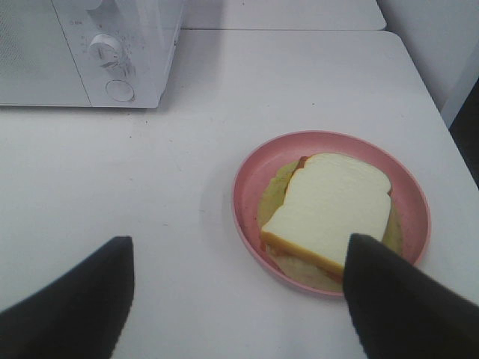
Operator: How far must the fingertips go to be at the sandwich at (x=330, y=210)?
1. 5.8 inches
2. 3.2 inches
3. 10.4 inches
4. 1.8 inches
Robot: 3
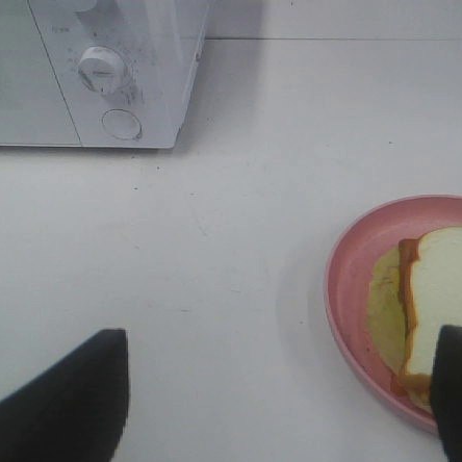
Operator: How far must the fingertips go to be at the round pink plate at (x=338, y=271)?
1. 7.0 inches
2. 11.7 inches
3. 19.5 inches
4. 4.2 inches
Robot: 2
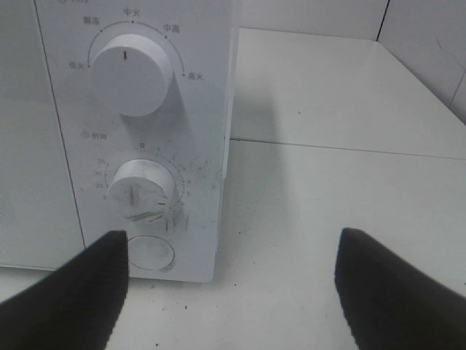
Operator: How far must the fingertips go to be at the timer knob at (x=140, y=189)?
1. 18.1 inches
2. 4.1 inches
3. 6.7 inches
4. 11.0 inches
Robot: 2
